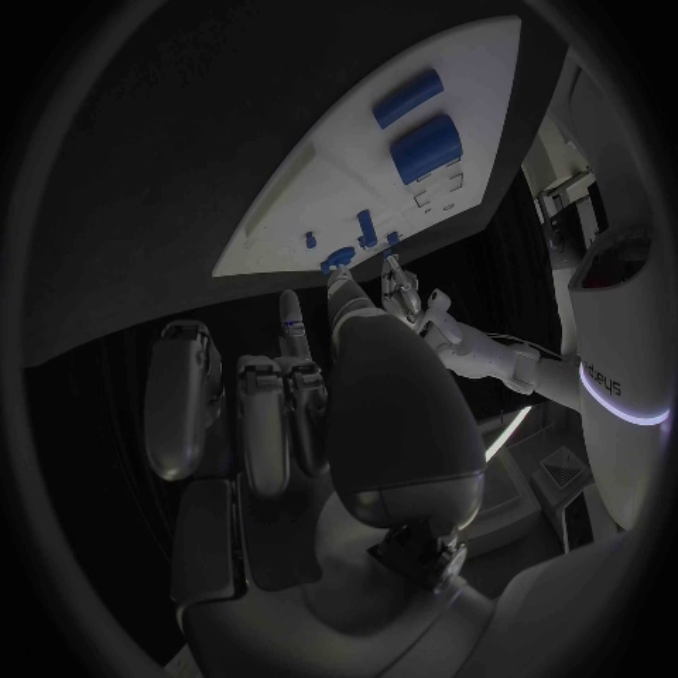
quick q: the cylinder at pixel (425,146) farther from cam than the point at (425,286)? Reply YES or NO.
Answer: NO
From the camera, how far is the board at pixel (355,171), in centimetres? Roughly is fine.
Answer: ~16 centimetres
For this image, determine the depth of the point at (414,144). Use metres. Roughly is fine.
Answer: ~0.12 metres
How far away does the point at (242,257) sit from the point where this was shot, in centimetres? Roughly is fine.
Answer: ~24 centimetres
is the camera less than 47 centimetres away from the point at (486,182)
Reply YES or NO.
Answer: YES
